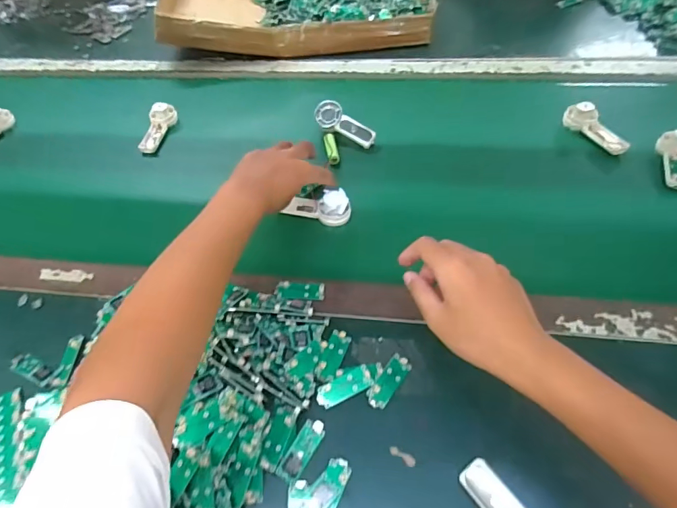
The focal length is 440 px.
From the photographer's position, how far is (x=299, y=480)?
1.181ft

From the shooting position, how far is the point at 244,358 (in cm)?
39.6

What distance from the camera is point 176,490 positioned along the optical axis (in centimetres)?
33.4

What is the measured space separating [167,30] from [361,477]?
0.703 m

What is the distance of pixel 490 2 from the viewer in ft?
2.887

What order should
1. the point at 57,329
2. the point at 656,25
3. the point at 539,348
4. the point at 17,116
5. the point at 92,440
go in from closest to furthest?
the point at 92,440
the point at 539,348
the point at 57,329
the point at 17,116
the point at 656,25

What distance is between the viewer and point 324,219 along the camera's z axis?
0.523 meters

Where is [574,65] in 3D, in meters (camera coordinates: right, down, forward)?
(0.361, -0.291, 0.697)

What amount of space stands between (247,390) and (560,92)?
1.978 ft

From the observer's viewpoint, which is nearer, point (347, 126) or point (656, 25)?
point (347, 126)

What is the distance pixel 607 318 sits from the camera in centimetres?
44.5

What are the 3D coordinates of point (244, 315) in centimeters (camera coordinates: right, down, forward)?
(-9.7, 6.2, 44.2)

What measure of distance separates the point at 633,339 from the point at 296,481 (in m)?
0.331

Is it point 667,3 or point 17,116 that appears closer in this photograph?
point 17,116

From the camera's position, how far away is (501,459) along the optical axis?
1.228 feet

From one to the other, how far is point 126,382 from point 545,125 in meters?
0.615

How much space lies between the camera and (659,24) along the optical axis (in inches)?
29.01

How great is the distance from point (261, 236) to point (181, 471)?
0.254 meters

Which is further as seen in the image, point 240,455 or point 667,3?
point 667,3

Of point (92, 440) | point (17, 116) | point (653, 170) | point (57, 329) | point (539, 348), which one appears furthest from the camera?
point (17, 116)

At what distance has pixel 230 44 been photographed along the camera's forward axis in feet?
2.404

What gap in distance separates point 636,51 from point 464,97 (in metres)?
0.283

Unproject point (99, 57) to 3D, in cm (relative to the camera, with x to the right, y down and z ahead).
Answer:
(-44.1, -36.3, 76.0)
